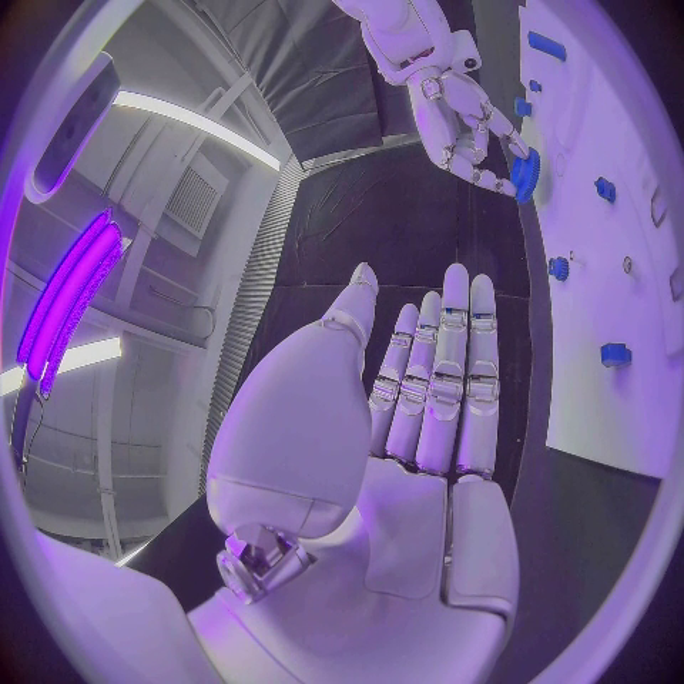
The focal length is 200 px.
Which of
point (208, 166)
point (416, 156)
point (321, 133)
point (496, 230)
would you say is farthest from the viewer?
point (208, 166)

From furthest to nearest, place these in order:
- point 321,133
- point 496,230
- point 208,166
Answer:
point 208,166, point 321,133, point 496,230

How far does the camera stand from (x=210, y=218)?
1.572 meters

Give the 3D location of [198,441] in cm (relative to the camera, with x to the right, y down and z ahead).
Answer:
(-125.8, 66.4, 129.7)

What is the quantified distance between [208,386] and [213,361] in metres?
0.178

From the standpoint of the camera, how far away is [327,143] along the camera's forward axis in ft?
3.516

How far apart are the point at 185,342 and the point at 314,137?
178.5 centimetres

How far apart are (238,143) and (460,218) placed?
171.7 cm

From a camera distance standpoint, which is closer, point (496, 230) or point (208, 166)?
point (496, 230)

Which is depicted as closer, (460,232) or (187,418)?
(460,232)

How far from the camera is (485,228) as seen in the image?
1.927ft

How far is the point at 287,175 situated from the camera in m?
1.469

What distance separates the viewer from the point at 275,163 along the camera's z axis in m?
1.556

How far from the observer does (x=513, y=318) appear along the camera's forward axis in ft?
1.652

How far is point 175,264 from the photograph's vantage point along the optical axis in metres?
1.385

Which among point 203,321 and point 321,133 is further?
point 203,321

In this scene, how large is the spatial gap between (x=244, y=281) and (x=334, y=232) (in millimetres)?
868

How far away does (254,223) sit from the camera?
1.540 m

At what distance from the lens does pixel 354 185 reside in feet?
3.276

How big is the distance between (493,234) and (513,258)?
0.109 meters

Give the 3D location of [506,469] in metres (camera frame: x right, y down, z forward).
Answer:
(0.493, 0.309, 0.427)

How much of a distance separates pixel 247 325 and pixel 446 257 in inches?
48.90

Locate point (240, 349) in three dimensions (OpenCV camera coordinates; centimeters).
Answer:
(-74.4, 3.2, 124.3)
